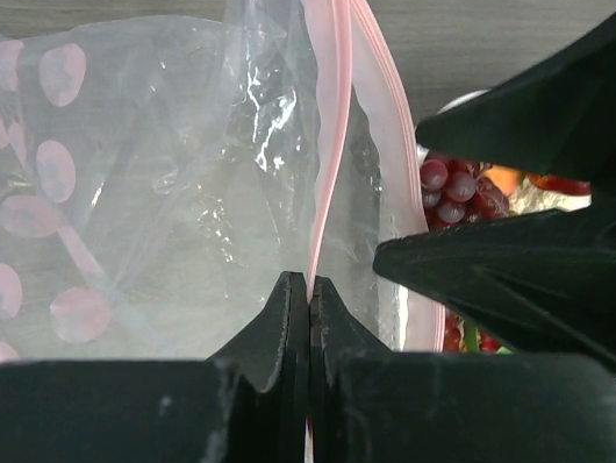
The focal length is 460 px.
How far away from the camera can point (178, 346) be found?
0.384 metres

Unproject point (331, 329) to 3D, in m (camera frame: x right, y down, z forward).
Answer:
(0.005, 0.021, 0.097)

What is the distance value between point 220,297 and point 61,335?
0.124 meters

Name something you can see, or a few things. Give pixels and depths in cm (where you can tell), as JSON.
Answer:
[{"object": "zip-top bag", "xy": [120, 180], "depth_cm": 35.0}, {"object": "pink zipper", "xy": [334, 122]}]

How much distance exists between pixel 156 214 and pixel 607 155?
0.301 m

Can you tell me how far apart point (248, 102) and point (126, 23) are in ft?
0.331

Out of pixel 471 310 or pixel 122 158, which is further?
pixel 122 158

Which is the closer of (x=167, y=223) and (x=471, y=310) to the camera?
(x=471, y=310)

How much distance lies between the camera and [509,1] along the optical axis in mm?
417

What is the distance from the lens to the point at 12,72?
0.309 meters

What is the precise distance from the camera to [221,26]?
0.349 m

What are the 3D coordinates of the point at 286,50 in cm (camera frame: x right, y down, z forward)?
(-1.7, -14.3, 35.9)

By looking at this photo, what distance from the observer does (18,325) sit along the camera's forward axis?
34.3 centimetres

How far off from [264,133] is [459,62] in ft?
0.641

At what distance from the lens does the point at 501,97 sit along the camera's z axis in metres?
0.174

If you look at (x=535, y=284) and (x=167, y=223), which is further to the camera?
(x=167, y=223)

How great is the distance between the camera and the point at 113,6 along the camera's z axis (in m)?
0.313

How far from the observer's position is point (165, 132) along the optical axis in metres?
0.353
